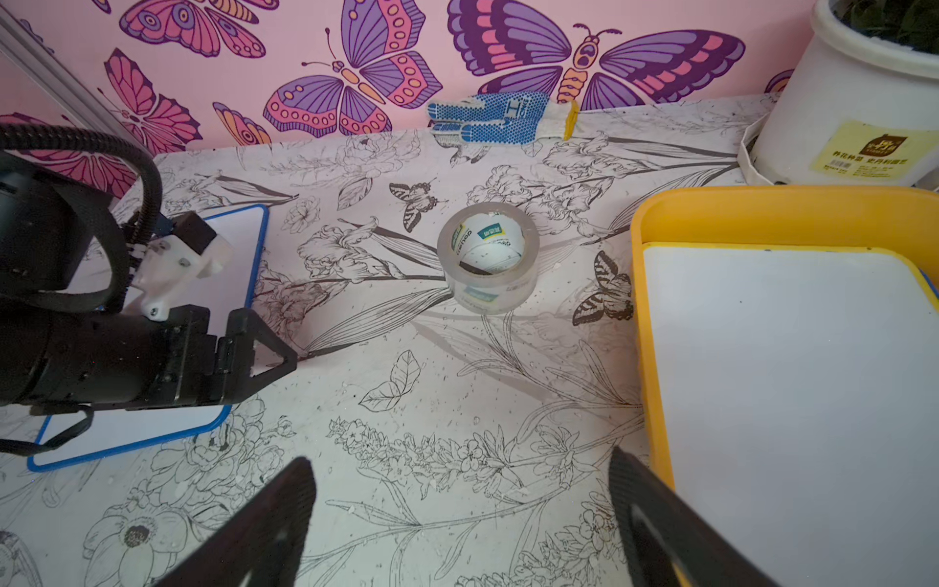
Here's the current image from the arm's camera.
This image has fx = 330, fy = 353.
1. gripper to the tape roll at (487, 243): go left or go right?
Pretty sure it's right.
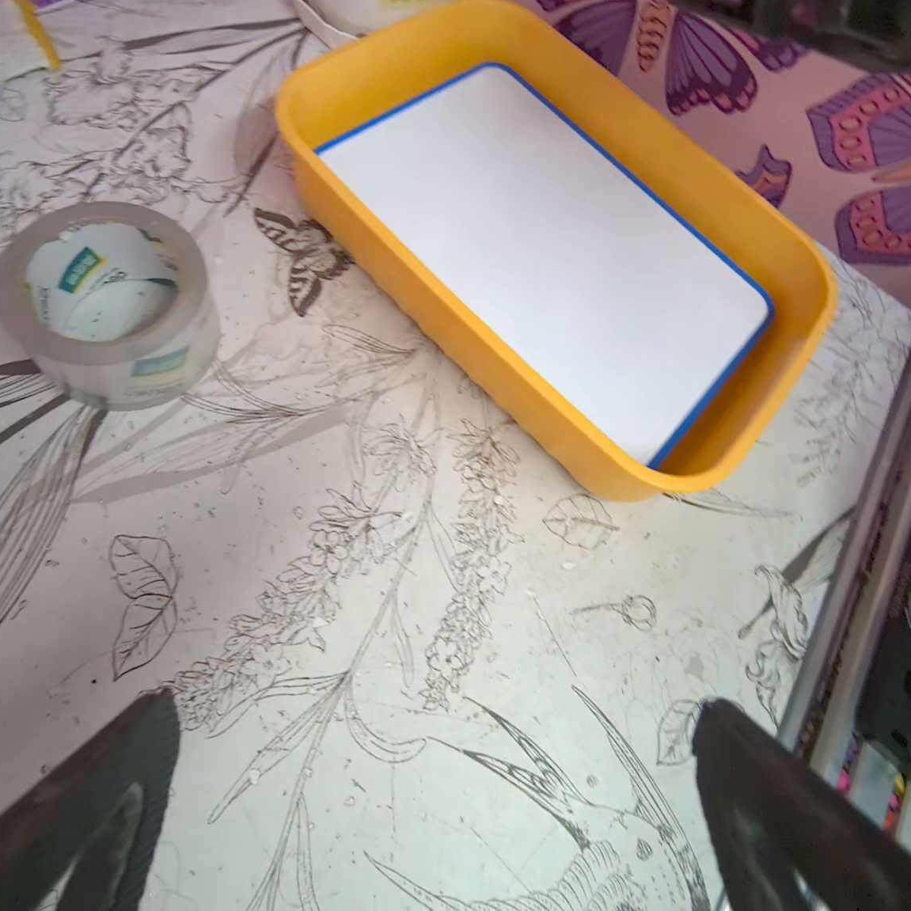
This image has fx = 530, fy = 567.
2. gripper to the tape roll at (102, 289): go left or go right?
Pretty sure it's left.
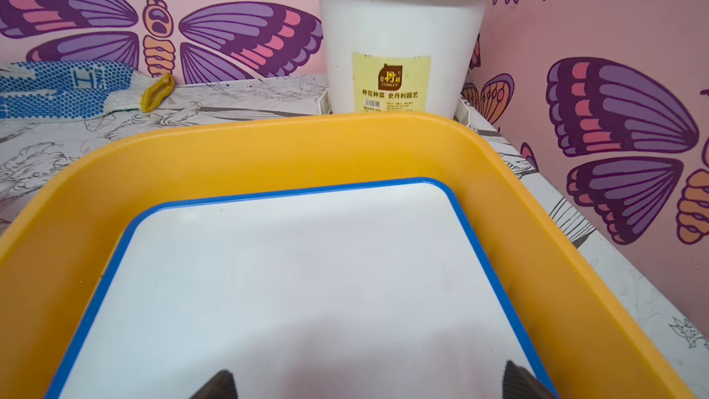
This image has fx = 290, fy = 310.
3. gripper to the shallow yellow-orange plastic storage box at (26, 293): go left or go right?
Pretty sure it's left.
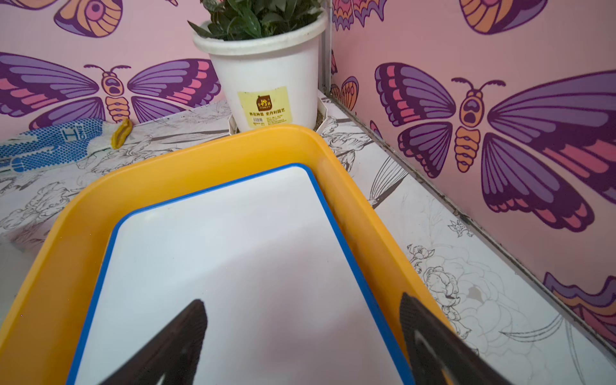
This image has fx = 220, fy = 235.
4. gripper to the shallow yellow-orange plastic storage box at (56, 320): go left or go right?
Pretty sure it's left.
